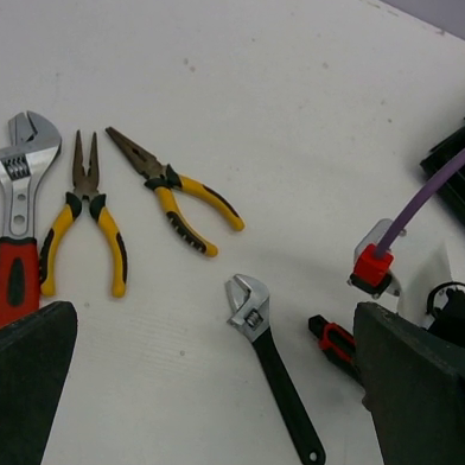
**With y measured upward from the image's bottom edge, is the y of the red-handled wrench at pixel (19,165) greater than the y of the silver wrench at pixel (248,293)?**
yes

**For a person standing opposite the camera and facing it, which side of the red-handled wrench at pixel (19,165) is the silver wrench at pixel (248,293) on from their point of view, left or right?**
left

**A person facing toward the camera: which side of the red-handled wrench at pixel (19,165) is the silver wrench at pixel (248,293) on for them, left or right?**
left

